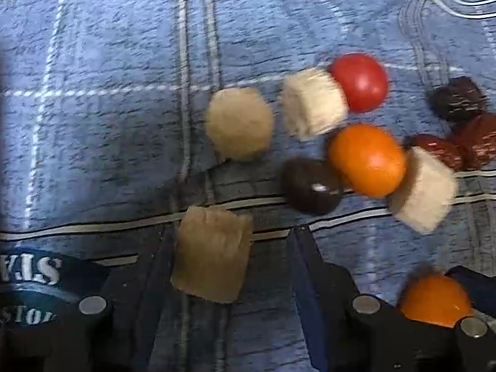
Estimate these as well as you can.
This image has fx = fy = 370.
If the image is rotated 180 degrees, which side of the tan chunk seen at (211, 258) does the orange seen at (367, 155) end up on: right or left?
left
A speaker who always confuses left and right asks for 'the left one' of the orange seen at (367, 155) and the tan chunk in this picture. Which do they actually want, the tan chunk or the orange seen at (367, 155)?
the orange
